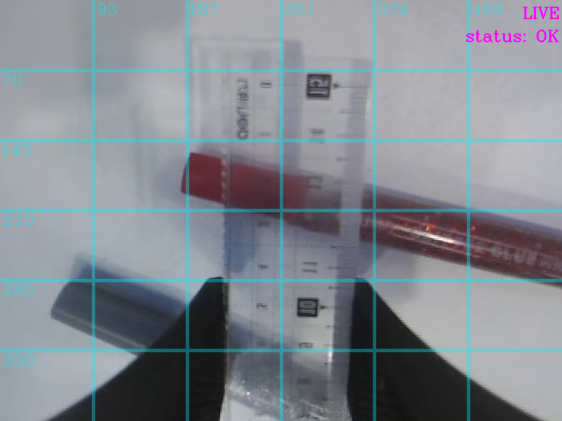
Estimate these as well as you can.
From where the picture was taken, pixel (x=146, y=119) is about 123 mm away.
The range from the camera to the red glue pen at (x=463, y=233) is 121 mm.
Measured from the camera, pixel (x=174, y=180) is 128 mm away.
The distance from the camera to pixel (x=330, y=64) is 116 mm.
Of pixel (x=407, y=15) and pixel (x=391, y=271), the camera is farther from pixel (x=391, y=271).
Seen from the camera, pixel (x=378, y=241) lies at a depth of 123 mm.
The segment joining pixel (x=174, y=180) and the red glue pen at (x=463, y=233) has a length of 80 mm.
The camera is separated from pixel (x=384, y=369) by 83 mm.
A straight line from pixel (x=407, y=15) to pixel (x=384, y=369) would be 84 mm long.
